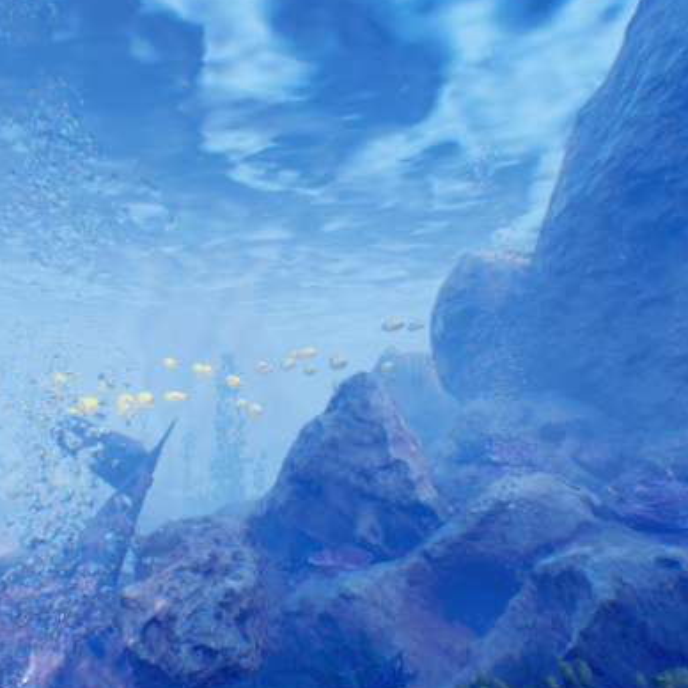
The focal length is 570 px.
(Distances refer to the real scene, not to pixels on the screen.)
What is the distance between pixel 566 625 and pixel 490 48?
12280 millimetres

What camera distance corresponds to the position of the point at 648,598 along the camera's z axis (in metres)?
6.70

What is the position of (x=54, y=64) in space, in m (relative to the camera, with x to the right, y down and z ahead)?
(-7.00, -6.71, 12.79)

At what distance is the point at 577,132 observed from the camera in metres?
13.0

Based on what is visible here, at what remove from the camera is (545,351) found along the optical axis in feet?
44.0

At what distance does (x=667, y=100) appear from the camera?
10.9 metres

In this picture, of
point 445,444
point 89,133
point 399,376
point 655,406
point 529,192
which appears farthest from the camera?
point 529,192

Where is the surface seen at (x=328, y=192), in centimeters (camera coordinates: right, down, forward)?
(-72, -579, 2179)

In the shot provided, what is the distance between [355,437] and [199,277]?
2570 centimetres

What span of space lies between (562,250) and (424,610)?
7820 millimetres

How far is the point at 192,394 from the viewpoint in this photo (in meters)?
41.0

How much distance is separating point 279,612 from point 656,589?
535 cm

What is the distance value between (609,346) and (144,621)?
10184mm

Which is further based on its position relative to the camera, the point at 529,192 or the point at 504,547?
the point at 529,192

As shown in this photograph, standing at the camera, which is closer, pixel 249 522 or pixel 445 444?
pixel 249 522

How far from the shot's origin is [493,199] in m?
23.6

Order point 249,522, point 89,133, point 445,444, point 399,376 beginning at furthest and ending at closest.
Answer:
point 399,376
point 89,133
point 445,444
point 249,522

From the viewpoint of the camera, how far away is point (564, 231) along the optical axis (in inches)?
498

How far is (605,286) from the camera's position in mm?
12236

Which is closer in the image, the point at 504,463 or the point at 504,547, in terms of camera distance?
the point at 504,547

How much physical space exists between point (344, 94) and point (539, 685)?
44.8ft

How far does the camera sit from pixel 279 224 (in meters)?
25.1

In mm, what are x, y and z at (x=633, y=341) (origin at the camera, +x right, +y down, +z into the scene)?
(5531, -53, 11978)
